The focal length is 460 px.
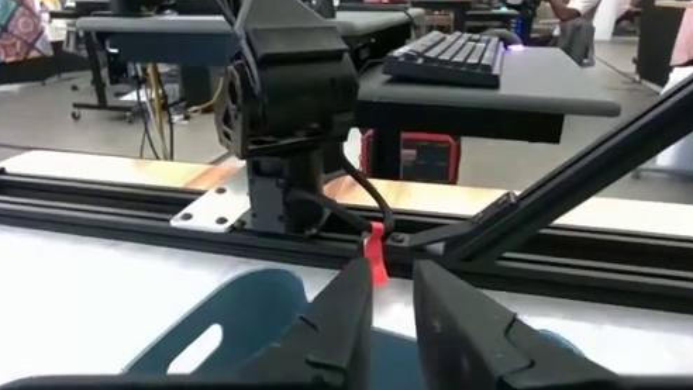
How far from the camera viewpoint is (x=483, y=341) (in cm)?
6.7

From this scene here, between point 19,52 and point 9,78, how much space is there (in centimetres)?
29.9

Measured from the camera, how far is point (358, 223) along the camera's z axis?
330mm

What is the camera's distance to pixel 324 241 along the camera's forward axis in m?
0.329

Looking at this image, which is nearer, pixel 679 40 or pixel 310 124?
pixel 310 124

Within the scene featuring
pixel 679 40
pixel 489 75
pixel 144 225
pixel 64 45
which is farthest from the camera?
pixel 64 45

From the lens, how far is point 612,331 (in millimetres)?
260

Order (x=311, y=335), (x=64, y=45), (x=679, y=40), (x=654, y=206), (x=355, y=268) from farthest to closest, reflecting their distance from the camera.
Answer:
(x=64, y=45), (x=679, y=40), (x=654, y=206), (x=355, y=268), (x=311, y=335)

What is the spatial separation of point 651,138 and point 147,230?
34.3cm

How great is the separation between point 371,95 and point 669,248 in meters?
0.388

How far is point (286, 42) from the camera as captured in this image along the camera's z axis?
28.4 cm

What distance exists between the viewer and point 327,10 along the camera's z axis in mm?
715

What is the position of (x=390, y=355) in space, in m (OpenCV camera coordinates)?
(0.020, 0.073, 0.205)

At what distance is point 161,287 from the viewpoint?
0.304 meters

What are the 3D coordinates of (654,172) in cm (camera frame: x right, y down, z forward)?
(185.3, -13.6, 270.3)

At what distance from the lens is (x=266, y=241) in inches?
12.99

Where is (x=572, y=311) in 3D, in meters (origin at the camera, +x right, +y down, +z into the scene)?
(0.139, 0.072, 0.277)

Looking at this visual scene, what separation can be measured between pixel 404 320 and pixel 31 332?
0.713 feet

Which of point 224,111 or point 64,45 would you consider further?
point 64,45

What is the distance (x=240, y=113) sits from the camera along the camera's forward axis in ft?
0.936

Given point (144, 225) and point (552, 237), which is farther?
point (144, 225)

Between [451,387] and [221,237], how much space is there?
282 mm

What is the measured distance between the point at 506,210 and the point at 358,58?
45.6cm
